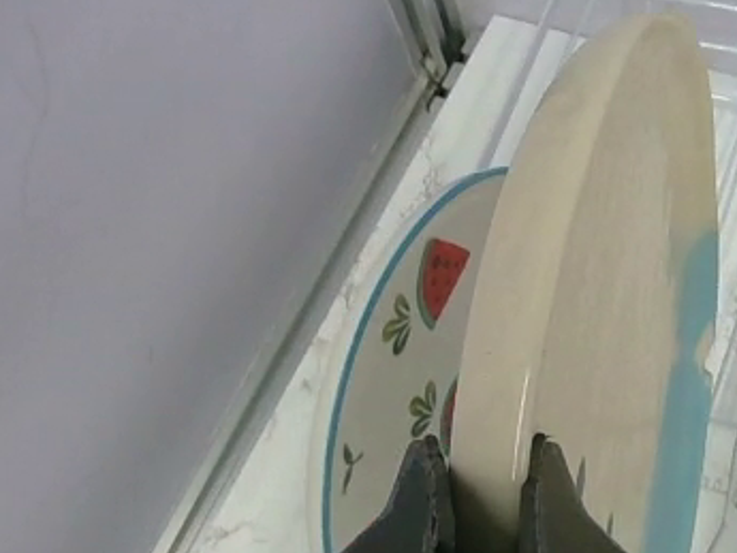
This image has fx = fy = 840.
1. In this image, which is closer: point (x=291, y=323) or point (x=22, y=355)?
point (x=22, y=355)
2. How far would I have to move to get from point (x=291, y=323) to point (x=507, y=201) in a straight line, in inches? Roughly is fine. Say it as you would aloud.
sixteen inches
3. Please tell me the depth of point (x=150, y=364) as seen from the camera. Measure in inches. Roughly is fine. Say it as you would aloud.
eighteen inches
